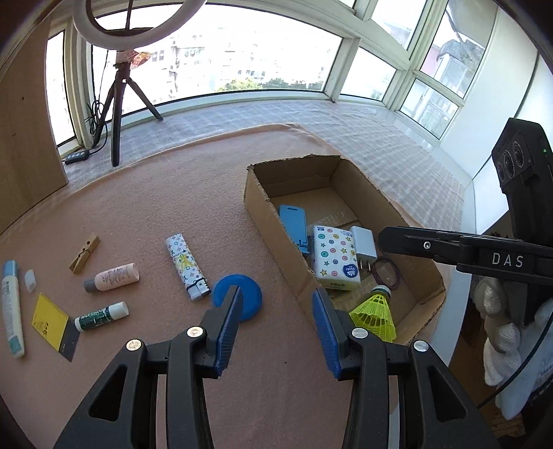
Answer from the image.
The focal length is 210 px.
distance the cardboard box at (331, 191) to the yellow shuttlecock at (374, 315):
23 centimetres.
